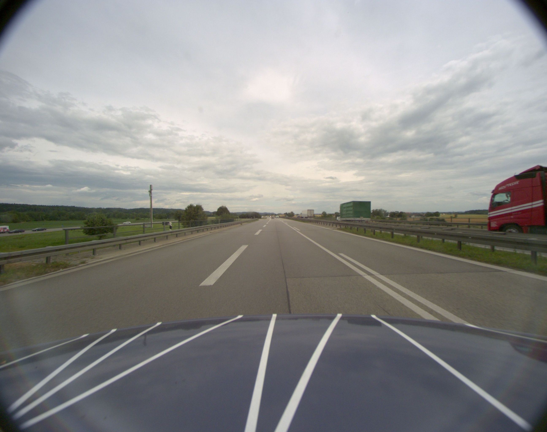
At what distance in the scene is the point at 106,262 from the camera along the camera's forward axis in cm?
748

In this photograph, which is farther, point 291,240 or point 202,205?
point 202,205

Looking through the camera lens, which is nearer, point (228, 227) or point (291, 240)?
point (291, 240)

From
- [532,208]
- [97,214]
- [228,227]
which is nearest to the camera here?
[532,208]

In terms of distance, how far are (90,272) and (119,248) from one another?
15.7 feet

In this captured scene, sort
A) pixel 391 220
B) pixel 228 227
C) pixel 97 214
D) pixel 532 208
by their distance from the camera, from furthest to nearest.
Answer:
1. pixel 97 214
2. pixel 391 220
3. pixel 228 227
4. pixel 532 208

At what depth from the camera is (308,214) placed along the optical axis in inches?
2988

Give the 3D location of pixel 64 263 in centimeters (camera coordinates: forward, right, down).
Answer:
(689, -755, 163)

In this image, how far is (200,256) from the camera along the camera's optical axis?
8.34 m

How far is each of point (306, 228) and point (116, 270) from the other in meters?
17.6

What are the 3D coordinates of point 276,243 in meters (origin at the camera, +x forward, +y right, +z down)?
(11.08, 0.09, 1.48)

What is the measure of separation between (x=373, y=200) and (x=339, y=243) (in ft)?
43.8

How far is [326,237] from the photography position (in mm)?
13463

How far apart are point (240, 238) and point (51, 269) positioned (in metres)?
9.82

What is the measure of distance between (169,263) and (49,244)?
88188 mm

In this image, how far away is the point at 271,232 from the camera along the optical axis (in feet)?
62.8

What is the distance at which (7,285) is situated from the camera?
491 centimetres

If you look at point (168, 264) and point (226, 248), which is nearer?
point (168, 264)

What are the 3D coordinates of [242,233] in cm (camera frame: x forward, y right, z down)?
(1865, -310, 149)

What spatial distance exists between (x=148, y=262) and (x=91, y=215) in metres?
77.7

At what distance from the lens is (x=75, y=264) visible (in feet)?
22.9

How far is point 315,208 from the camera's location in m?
74.9

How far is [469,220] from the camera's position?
2260 centimetres
